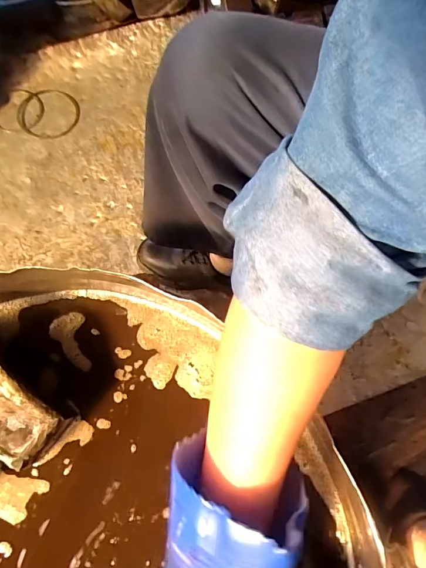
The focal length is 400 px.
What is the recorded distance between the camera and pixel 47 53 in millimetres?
934

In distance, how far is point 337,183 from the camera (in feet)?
0.57

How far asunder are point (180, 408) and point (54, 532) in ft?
0.53

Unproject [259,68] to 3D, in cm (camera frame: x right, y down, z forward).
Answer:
(3.5, -16.3, 30.0)

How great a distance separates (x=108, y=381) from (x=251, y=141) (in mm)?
278

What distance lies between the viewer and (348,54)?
0.16 meters

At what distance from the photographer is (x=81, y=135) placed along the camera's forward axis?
0.89 m

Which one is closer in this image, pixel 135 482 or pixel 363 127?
pixel 363 127

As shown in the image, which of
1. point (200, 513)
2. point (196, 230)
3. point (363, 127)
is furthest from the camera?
point (196, 230)

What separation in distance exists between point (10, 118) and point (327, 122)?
3.130 ft

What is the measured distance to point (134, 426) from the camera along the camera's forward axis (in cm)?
40.5

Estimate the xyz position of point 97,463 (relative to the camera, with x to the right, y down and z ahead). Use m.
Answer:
(-0.115, 0.179, 0.392)

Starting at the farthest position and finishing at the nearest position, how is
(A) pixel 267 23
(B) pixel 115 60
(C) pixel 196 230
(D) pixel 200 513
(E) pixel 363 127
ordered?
(B) pixel 115 60 → (C) pixel 196 230 → (A) pixel 267 23 → (D) pixel 200 513 → (E) pixel 363 127

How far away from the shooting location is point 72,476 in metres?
0.39

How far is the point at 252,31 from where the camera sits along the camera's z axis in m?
0.30

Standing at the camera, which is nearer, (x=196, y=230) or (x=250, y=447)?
(x=250, y=447)

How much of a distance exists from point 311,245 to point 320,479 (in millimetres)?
293

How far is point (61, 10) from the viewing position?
37.72 inches

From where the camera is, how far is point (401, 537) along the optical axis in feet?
1.75

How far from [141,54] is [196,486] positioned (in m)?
0.95

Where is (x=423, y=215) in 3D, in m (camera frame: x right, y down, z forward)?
(0.087, -0.028, 0.163)

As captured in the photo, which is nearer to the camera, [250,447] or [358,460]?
[250,447]

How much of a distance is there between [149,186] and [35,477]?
0.33 meters
